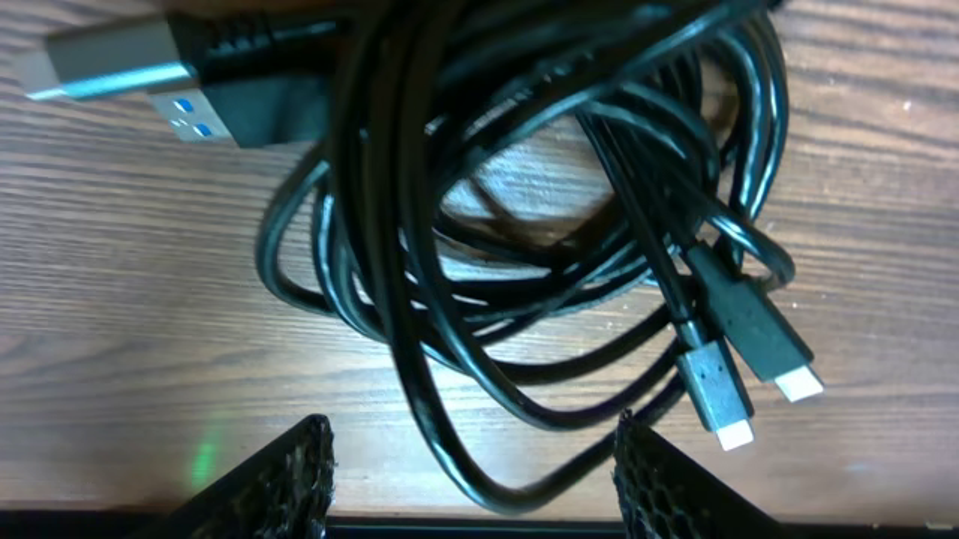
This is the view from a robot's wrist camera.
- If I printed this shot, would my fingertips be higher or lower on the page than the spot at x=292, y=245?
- The fingertips are lower in the shot.
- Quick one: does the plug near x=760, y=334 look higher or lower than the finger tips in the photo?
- In the photo, the plug near x=760, y=334 appears higher than the finger tips.
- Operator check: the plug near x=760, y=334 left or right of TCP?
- It's right for the plug near x=760, y=334.
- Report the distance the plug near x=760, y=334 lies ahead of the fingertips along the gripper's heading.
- The plug near x=760, y=334: 1.8 cm.
